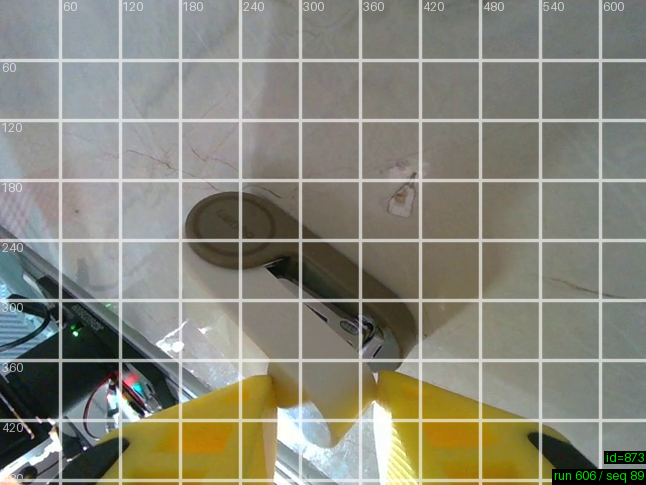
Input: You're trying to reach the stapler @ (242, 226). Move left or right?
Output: Left.
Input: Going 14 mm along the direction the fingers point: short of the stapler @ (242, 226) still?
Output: Yes.
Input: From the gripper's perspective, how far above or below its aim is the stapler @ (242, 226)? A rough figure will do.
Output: 31 mm up.
